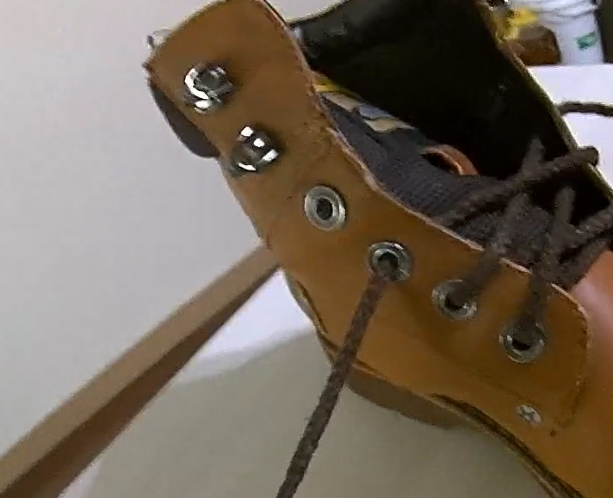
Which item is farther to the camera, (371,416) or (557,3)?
(557,3)

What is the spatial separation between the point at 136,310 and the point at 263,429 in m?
1.347

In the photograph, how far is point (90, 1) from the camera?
53.25 inches

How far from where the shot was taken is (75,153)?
1411mm

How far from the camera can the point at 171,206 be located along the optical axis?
5.180 feet

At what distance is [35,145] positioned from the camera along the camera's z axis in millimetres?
1354

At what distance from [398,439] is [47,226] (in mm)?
1319

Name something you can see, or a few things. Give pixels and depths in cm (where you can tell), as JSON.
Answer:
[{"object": "dark brown lace", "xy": [325, 405]}, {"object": "white tabletop", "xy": [178, 456], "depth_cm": 30.3}]

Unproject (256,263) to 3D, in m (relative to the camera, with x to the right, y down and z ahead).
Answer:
(-0.132, 0.039, 1.732)

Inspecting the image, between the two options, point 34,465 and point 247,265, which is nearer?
point 34,465

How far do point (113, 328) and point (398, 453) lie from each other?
1407 millimetres

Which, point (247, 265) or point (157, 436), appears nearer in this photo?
point (157, 436)

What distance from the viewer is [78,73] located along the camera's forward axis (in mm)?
1377

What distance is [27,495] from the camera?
4.592 ft

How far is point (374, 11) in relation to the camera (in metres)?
0.232

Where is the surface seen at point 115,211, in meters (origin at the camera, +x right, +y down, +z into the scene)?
(-0.450, -0.100, 1.497)

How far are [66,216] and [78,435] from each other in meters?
0.561

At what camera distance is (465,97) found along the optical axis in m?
0.234
